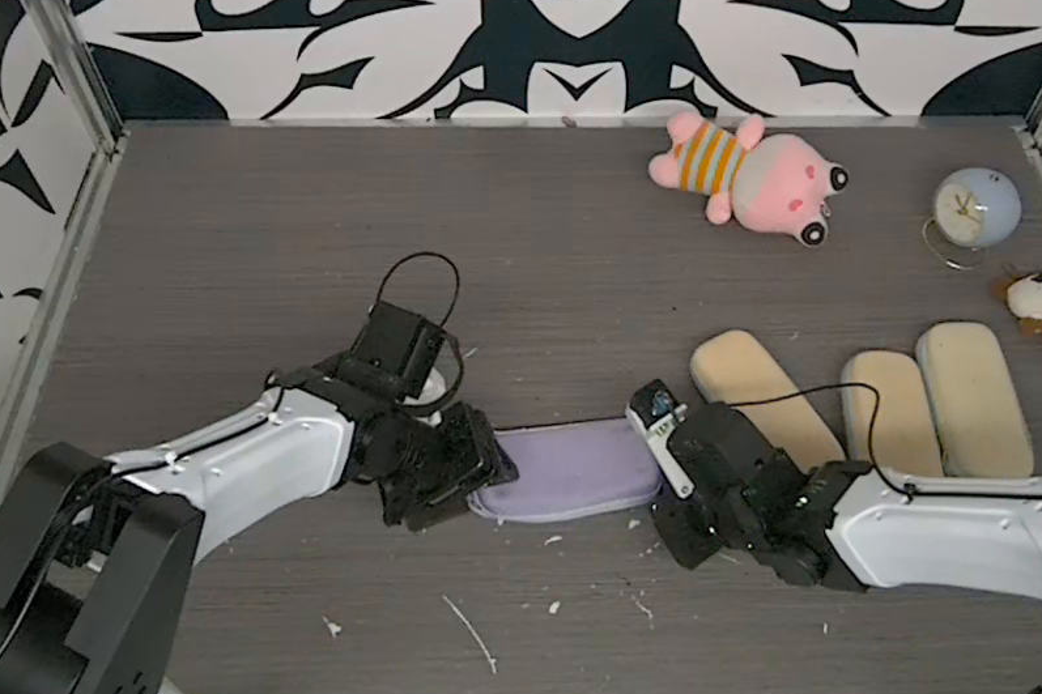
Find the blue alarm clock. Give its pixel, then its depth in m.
(978, 207), 1.045 m
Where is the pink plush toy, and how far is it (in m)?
(779, 183), 1.091 m
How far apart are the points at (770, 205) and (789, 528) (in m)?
0.487
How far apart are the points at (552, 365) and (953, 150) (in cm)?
59.4
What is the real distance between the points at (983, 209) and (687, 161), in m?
0.316
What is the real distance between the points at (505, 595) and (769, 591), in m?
0.232
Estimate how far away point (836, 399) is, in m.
0.961
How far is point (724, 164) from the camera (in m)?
1.105
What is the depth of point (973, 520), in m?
0.552
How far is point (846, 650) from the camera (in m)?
0.844
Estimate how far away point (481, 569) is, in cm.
88.6
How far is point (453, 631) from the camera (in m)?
0.853
